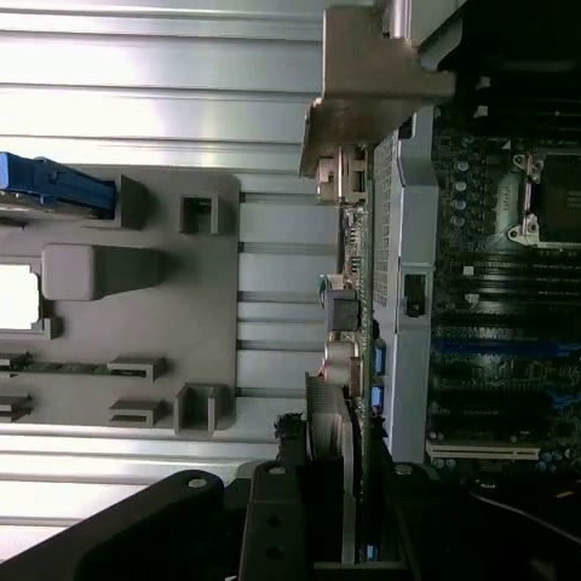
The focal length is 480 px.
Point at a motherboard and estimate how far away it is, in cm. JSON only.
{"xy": [562, 309], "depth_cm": 36.9}
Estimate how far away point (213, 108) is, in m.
0.375
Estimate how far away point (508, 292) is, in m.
0.368
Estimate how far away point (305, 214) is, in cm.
38.1
